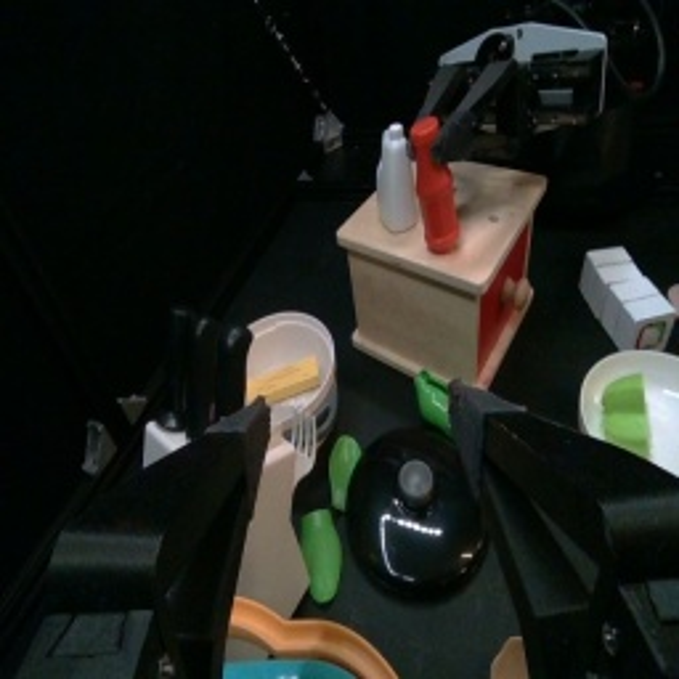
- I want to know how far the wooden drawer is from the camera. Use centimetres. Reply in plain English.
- Measured from the camera, the wooden drawer is 32.5 centimetres away.
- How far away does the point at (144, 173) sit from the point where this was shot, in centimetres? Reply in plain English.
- The z-distance from the camera to the point at (144, 173) is 41.0 centimetres.
